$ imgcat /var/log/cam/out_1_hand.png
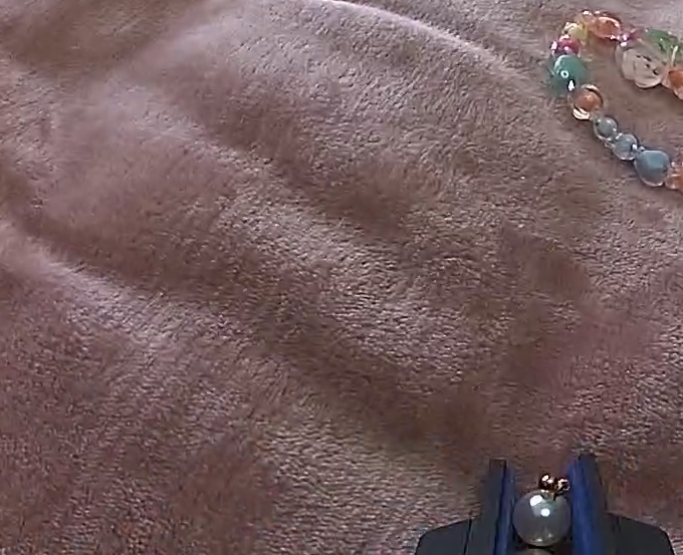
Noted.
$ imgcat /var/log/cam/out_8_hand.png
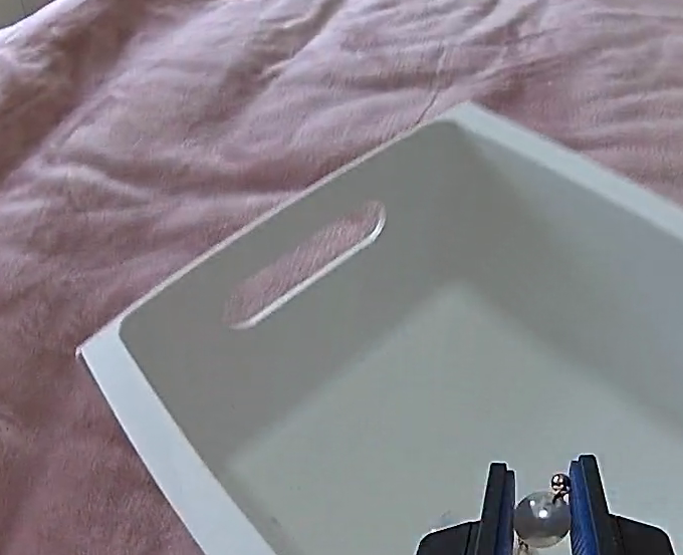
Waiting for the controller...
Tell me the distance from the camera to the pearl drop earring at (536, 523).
Roughly 4.0 inches from the viewpoint.
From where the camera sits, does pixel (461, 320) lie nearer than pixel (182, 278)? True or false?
false
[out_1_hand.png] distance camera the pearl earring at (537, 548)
Looks like 4.0 inches.
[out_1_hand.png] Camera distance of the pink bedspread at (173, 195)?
6.1 inches.
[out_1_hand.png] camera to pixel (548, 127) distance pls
I'd say 6.5 inches.
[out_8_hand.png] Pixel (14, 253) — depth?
About 14.6 inches from the camera.
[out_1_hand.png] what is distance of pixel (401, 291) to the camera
Estimated at 5.3 inches.
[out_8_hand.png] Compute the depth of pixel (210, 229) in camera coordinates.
The depth is 14.6 inches.
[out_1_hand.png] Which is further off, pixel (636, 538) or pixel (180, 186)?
Pixel (180, 186) is more distant.
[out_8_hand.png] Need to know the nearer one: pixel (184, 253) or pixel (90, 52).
Pixel (184, 253) is nearer.
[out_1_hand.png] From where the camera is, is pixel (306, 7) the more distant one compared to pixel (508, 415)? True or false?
true
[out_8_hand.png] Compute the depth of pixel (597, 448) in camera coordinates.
Roughly 9.2 inches.
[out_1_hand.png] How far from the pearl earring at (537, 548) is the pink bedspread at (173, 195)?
Estimated: 4.7 inches.
